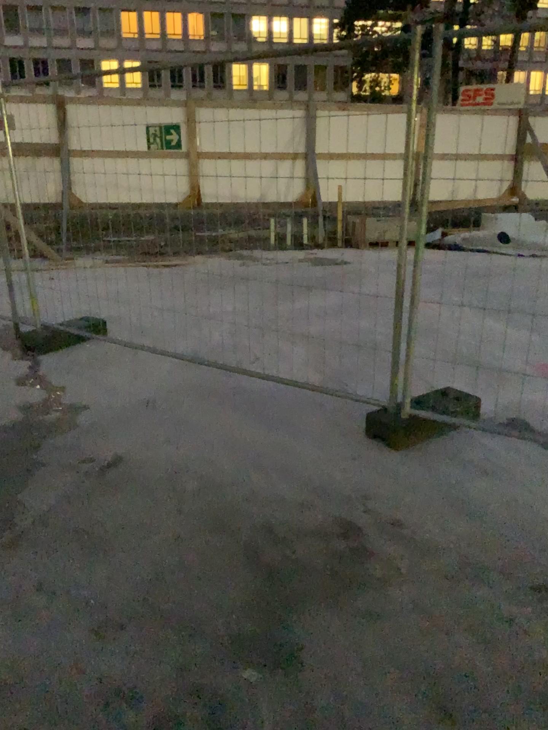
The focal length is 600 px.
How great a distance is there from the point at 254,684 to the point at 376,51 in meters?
2.64

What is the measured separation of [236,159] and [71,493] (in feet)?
6.52

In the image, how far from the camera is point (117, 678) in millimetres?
1750

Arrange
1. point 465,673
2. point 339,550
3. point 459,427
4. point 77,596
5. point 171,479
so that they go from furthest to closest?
point 459,427 → point 171,479 → point 339,550 → point 77,596 → point 465,673

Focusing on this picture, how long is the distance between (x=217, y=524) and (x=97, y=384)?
72.4 inches

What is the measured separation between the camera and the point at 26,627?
1942 millimetres

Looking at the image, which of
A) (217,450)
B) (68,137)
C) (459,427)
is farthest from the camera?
(68,137)

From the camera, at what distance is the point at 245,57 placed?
3166mm

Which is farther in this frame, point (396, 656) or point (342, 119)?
point (342, 119)

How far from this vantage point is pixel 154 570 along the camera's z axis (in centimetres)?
220

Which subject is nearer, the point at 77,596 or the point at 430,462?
the point at 77,596

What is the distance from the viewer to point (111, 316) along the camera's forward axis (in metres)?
4.44

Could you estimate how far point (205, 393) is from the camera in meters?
3.85

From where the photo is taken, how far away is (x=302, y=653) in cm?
185

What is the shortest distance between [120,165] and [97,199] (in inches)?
13.5

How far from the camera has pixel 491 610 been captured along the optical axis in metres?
2.04

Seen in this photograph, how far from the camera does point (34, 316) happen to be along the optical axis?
473cm

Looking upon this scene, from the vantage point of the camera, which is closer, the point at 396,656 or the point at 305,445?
the point at 396,656

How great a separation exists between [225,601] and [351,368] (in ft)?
5.42

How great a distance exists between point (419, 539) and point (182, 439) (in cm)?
138

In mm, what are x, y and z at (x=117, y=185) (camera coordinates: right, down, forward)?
(-1039, -1146, 4027)

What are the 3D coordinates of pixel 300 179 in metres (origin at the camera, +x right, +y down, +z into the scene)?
(0.14, -0.95, 3.21)

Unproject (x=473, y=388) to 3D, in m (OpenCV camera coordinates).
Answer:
(1.30, 0.20, 3.91)
